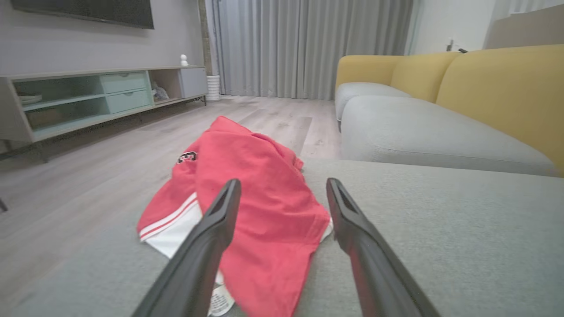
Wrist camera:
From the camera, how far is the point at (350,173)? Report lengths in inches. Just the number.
14.9
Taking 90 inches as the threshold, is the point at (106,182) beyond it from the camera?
No
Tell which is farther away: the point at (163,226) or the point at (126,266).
point at (163,226)
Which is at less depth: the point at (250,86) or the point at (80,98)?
point at (80,98)
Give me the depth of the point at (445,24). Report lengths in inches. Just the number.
77.1
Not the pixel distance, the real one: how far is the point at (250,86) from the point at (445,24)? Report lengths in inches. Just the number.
107.5
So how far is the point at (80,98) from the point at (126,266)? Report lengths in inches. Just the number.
70.6
